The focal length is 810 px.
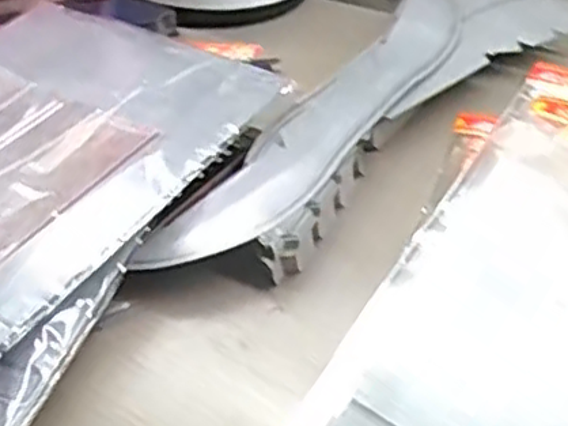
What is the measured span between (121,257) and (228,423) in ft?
0.44

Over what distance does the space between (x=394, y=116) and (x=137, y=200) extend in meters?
0.22

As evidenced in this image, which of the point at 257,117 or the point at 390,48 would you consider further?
the point at 390,48

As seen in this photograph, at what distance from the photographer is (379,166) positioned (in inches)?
25.16

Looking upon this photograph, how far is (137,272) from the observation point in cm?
53.8

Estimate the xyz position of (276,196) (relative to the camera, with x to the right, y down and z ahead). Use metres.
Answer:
(-0.005, -0.011, 0.568)

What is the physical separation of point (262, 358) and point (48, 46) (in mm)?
383

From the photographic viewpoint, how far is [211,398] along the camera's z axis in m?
0.49

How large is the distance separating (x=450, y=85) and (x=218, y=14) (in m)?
0.27

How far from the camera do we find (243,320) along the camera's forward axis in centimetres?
53.5

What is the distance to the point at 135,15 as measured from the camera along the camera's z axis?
0.81 m

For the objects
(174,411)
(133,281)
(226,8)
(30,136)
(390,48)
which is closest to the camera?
(174,411)

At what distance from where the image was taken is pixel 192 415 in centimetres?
48.0

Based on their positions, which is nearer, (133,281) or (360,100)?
(133,281)

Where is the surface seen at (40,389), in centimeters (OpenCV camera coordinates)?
(-14.1, 10.2, 46.8)

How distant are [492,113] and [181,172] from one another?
10.93 inches

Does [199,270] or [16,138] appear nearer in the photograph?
[199,270]

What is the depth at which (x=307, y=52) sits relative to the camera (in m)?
0.83

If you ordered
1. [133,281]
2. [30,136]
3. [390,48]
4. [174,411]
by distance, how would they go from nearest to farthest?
[174,411] < [133,281] < [30,136] < [390,48]

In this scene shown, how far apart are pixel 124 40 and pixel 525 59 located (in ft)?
1.16

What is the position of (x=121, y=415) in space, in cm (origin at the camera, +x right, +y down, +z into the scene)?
(-9.5, 11.8, 47.4)

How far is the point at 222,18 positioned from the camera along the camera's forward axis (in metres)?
0.83

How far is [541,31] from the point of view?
2.356 feet
